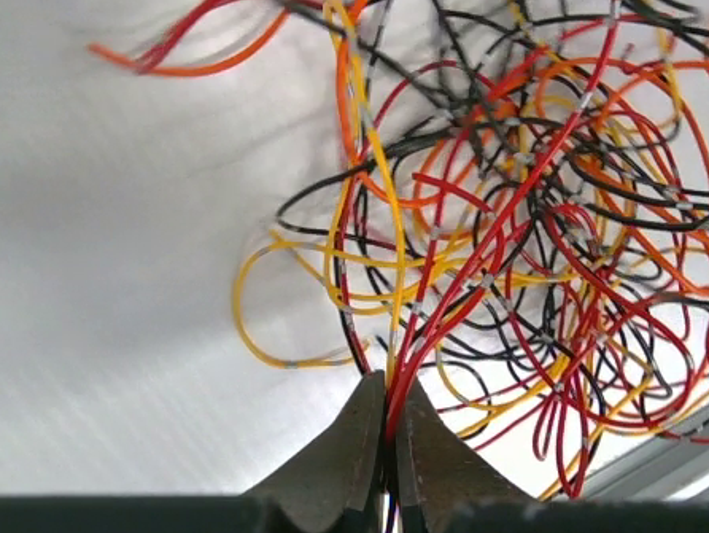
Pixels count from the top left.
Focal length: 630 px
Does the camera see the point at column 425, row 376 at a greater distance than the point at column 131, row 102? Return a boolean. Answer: True
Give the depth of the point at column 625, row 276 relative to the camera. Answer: 0.191 m
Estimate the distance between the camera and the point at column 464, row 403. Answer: 0.198 m
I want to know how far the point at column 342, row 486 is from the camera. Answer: 0.078 m
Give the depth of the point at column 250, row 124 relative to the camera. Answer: 0.156 m
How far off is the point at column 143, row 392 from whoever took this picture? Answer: 0.172 m
